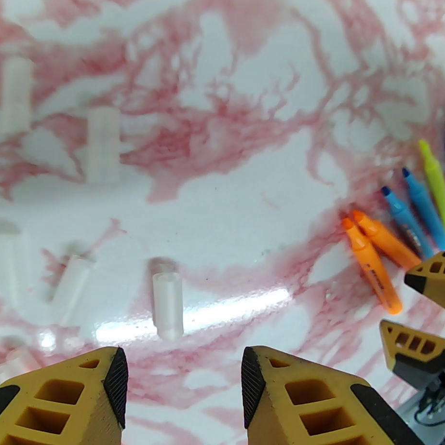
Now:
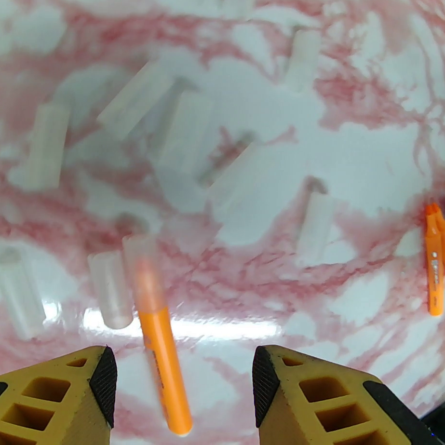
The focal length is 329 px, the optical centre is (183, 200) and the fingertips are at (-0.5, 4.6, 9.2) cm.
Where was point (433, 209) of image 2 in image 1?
[352, 220]
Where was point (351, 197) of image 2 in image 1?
[218, 258]
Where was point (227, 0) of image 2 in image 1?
[4, 115]
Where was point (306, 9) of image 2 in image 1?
[101, 68]
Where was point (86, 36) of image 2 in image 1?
out of view
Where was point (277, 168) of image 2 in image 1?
[112, 265]
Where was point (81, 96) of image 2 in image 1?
out of view
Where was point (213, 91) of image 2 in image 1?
[24, 219]
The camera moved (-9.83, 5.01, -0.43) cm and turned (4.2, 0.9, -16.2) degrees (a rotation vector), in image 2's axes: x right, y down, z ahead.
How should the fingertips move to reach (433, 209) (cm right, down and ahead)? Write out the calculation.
Same point in image 1: (352, 220)
Lens distortion: too large to triangulate
Depth ≈ 19.9 cm
Right of the camera ≈ 19.8 cm
Down from the camera ≈ 0.7 cm
From the fingertips = (right, down, depth) - fingertips = (19.8, 0.7, 19.9) - (-0.5, 4.6, 9.2) = (20.3, -3.9, 10.7) cm
Would closing now pinch that exact spot? no
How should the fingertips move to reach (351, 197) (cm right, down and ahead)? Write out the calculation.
Same point in image 1: (218, 258)
Lens distortion: too large to triangulate
Depth ≈ 18.2 cm
Right of the camera ≈ 10.4 cm
Down from the camera ≈ -0.2 cm
From the fingertips = (right, down, depth) - fingertips = (10.4, -0.2, 18.2) - (-0.5, 4.6, 9.2) = (10.9, -4.8, 9.0) cm
Would closing now pinch that exact spot? no
